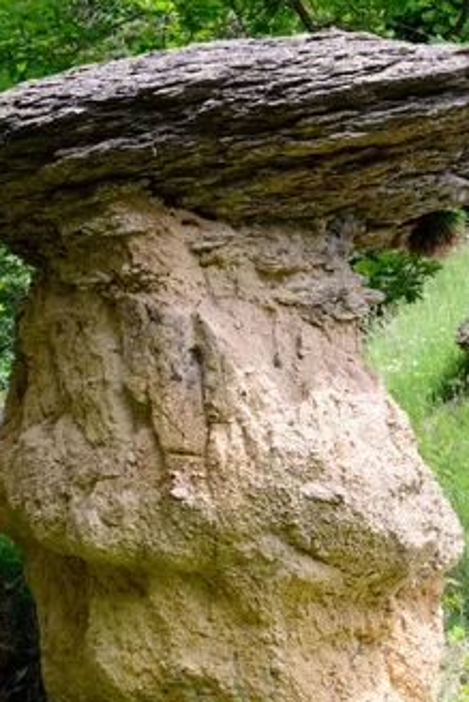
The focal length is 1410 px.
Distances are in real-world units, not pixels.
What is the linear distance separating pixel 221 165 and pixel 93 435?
1007mm

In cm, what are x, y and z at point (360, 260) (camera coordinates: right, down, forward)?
(78, -56, 872)

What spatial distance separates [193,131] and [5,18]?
317cm

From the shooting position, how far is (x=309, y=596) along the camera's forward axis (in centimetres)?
465

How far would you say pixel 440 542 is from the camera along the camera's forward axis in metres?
4.93

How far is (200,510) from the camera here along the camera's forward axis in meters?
4.48

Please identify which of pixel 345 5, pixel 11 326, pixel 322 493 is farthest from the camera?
pixel 11 326

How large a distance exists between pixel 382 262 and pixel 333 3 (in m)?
1.50

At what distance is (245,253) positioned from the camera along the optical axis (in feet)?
16.2

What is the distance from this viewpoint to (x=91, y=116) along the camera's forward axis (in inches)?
182

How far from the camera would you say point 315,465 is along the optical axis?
4567mm

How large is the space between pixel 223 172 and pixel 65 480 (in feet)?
3.86

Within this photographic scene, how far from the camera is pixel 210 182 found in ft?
15.8

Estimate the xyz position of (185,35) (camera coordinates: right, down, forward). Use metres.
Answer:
(-0.26, -1.68, 7.68)

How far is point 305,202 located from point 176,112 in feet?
1.94

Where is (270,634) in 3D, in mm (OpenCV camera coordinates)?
(120, 937, 4595)

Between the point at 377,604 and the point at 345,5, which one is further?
the point at 345,5

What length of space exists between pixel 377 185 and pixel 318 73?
536 mm

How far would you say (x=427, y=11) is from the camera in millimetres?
8170

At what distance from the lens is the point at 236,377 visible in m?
4.65

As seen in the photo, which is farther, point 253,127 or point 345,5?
point 345,5

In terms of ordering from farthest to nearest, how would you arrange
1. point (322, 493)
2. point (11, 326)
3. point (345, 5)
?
point (11, 326) > point (345, 5) > point (322, 493)

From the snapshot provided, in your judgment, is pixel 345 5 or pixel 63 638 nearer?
pixel 63 638
